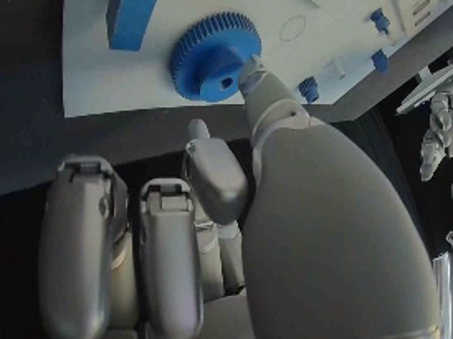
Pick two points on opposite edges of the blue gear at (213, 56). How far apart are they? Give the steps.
Physical size ≈ 5.3 cm
Edges: (187, 99), (239, 14)
Size in pixels = √((239 − 187)² + (99 − 14)²) = 100 px
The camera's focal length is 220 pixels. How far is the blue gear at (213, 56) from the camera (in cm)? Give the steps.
Distance from the camera = focal length × physical size / size in pixels = 220 × 5.3 / 100 = 11.7 cm
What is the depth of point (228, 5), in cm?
10.9
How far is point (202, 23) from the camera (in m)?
0.109
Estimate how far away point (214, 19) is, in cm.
11.0
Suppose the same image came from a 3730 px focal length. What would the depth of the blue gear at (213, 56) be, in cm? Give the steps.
Distance from the camera = focal length × physical size / size in pixels = 3730 × 5.3 / 100 = 197.7 cm
